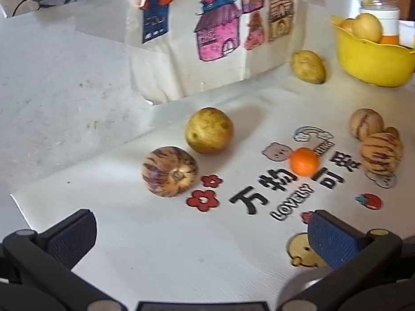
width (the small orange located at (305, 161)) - 3.5 centimetres
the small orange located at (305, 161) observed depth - 35.2 centimetres
